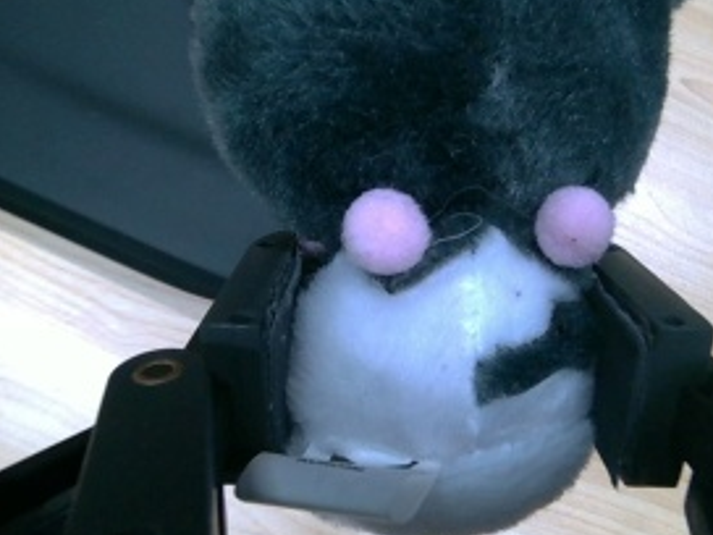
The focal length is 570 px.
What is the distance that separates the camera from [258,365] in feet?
0.248

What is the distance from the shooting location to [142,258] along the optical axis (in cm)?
28.8

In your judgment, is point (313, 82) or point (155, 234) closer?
point (313, 82)

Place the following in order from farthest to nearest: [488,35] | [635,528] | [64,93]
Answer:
[64,93]
[635,528]
[488,35]

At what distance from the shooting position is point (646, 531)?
0.273 metres

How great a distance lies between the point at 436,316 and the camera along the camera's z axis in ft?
0.246

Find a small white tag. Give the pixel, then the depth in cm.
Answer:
(336, 483), 7.5 cm

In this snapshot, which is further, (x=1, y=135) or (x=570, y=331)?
(x=1, y=135)

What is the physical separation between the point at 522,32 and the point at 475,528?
0.214 feet

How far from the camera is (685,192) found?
0.921 ft

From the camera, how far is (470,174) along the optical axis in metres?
0.075

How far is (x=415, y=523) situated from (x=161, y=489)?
36mm

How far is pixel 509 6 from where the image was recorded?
6.8cm

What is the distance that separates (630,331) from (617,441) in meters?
0.016

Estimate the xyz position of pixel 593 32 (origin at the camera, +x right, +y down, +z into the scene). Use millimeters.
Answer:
(30, -30, 71)

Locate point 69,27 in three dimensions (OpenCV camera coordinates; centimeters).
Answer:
(-14.7, -12.4, 29.6)

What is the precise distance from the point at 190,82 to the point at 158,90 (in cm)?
1.6

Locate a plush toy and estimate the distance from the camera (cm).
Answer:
(446, 203), 7.6 cm

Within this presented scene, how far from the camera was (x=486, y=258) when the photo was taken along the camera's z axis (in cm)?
7.6
